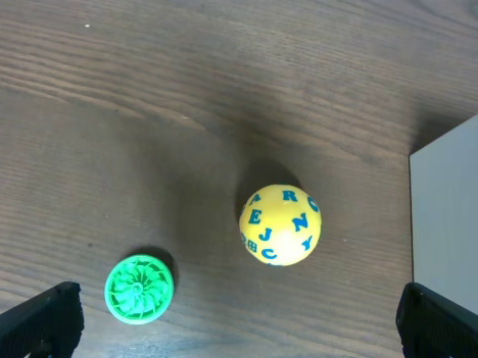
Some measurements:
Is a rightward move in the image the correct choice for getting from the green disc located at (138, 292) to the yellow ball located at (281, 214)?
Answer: Yes.
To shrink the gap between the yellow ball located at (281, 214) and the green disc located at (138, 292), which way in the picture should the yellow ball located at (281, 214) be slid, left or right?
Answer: Left.
